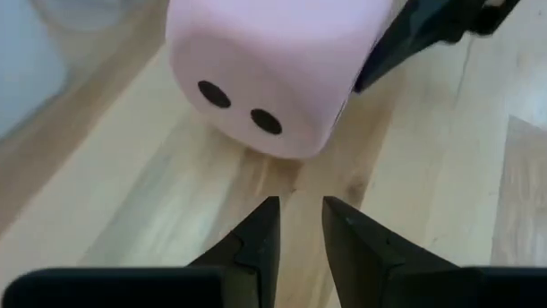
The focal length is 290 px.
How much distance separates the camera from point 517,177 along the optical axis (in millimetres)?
205

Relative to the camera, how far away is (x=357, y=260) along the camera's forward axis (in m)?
0.07

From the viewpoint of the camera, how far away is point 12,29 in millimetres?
148

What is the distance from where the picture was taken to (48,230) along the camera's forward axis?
159mm

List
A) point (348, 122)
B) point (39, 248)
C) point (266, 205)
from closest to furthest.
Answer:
point (266, 205) → point (39, 248) → point (348, 122)

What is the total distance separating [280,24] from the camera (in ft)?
0.34

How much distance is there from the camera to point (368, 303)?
0.215 ft

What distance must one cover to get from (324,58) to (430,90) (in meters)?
0.16

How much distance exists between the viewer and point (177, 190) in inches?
6.92

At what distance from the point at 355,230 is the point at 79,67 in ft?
0.71

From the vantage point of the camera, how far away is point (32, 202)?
0.16 meters

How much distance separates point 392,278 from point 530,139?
9.68 inches

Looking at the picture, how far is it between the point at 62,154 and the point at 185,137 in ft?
0.24

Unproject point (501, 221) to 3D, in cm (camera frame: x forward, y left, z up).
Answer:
(19.0, -15.4, -4.6)

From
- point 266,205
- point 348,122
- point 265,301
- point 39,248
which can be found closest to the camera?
point 265,301

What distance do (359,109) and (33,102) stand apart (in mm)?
215

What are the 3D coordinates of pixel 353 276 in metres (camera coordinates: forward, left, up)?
(0.074, -0.021, -0.032)

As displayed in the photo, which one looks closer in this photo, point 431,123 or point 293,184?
point 293,184

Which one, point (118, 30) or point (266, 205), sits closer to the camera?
point (266, 205)

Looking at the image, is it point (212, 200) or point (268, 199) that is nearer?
point (268, 199)

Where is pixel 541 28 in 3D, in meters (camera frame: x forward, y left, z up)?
(0.277, -0.260, 0.122)

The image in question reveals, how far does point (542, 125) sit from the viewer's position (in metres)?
0.23

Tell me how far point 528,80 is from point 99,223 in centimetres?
34.7
